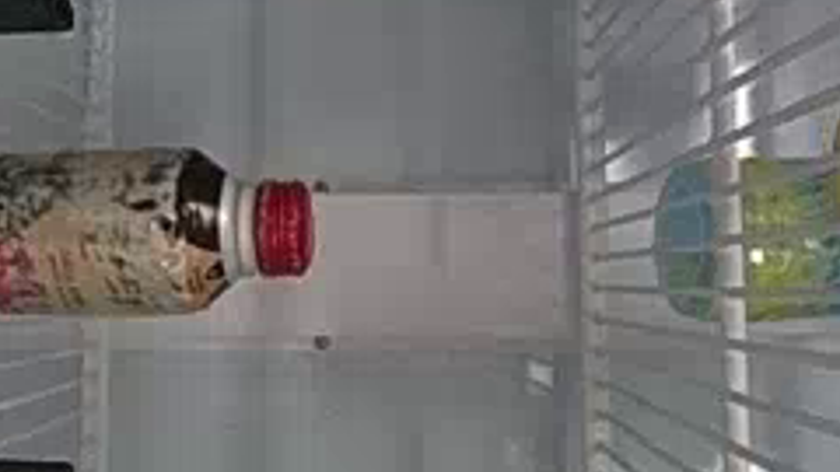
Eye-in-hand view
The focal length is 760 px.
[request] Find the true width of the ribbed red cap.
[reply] ~21 millimetres
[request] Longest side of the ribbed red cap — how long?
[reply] ~34 millimetres
